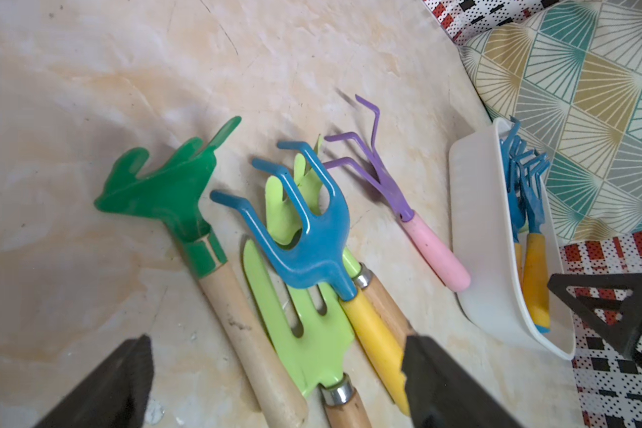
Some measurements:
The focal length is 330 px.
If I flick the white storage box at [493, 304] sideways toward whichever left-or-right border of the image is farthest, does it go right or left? left
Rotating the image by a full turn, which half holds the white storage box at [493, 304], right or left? right
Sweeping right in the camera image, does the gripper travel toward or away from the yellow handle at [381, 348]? toward
